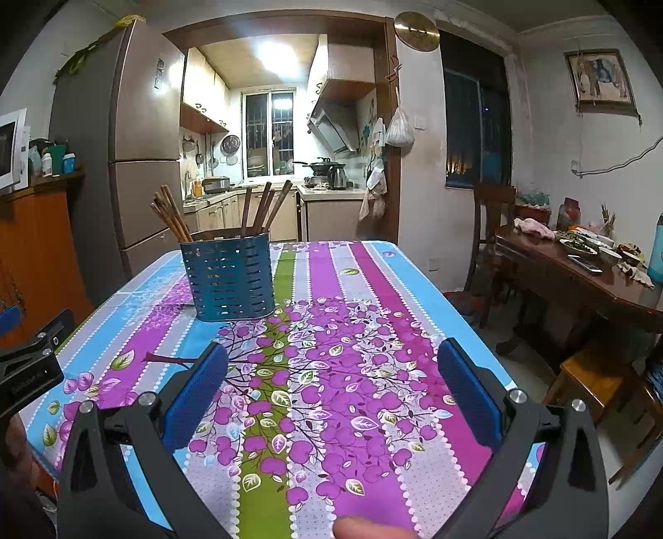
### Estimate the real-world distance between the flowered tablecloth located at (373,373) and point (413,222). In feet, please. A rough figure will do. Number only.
5

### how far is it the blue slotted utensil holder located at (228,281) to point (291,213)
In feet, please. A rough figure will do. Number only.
9

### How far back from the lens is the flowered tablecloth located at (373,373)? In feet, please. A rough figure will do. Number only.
1

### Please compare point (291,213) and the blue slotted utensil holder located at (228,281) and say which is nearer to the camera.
blue slotted utensil holder located at (228,281)

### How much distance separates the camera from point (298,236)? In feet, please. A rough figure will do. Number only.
10

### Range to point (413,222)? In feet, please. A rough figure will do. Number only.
5

